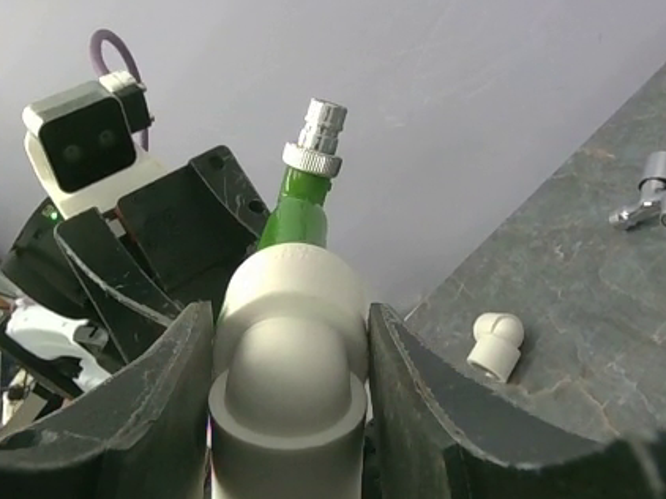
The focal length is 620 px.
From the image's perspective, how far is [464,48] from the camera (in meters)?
0.723

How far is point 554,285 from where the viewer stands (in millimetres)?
581

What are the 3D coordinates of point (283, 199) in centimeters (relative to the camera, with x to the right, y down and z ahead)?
(-1.8, -1.8, 22.4)

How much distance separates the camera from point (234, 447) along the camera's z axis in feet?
0.413

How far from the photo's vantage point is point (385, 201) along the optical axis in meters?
0.805

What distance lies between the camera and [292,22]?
0.707 m

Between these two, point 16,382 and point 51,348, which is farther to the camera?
point 16,382

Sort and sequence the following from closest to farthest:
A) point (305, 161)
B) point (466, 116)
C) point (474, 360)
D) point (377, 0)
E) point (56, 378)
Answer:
point (305, 161)
point (474, 360)
point (56, 378)
point (377, 0)
point (466, 116)

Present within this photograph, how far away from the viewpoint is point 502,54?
0.726 metres

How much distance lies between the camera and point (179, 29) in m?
0.707

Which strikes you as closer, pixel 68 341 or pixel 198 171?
pixel 198 171

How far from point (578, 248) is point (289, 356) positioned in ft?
1.693

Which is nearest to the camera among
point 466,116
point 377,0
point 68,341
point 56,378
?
point 68,341

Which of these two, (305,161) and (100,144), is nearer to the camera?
(305,161)

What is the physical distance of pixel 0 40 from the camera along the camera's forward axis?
2.315 feet

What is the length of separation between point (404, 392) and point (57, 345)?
0.513 m

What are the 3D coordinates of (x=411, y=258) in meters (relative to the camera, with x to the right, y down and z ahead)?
(0.104, 0.011, 0.840)

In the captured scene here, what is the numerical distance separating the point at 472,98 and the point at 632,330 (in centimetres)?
37.4

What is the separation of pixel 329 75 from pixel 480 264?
0.285 meters

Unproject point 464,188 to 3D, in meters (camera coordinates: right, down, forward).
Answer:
(0.168, -0.078, 0.797)

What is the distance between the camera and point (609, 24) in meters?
0.713

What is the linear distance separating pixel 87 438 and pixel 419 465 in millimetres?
41

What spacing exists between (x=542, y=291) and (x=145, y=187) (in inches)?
16.42
